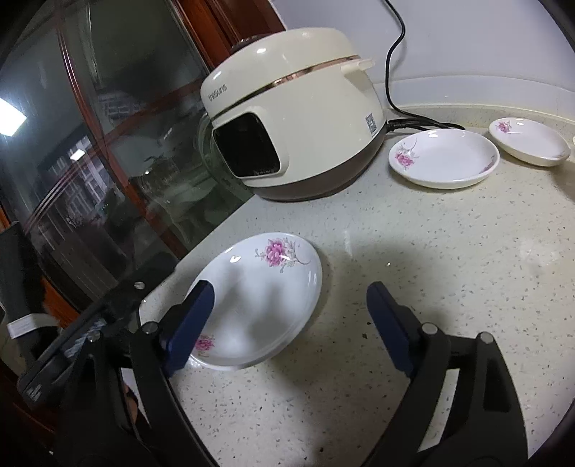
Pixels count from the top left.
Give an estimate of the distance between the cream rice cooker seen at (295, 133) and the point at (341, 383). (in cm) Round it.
Estimated: 23 cm.
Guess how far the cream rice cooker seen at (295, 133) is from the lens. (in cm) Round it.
22 cm.
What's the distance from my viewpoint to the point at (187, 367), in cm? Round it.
I'd estimate 16 cm.
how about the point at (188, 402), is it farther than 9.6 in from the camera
No
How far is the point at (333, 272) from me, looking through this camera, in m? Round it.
Maybe 0.19 m.
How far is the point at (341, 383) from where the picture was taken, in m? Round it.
Approximately 0.11 m.
